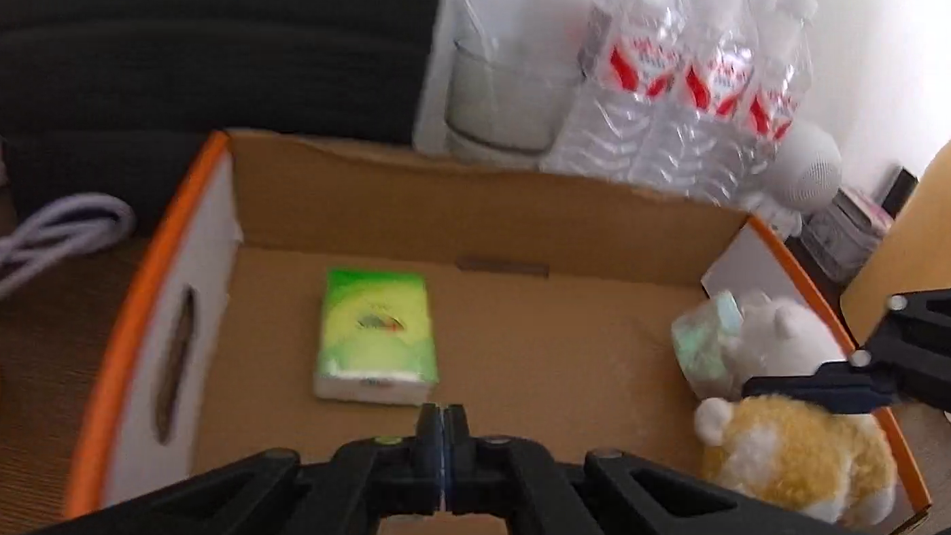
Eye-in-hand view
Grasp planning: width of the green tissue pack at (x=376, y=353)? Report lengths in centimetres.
about 5.0 centimetres

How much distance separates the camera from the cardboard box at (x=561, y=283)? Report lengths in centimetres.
about 31.1 centimetres

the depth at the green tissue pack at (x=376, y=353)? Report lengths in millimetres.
about 217 millimetres

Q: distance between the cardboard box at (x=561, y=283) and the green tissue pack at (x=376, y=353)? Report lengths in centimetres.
about 14.2 centimetres

